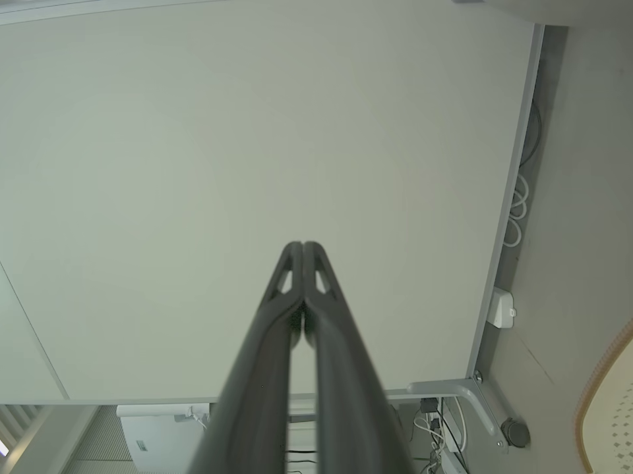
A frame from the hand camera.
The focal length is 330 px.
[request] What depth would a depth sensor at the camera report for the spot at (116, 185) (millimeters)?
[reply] 638 mm
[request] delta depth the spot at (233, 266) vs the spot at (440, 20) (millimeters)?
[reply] 187 mm
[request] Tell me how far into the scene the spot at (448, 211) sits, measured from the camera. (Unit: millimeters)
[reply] 702 mm
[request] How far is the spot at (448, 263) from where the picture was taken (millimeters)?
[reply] 759 mm
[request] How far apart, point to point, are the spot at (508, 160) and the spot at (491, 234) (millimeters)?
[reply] 165 mm
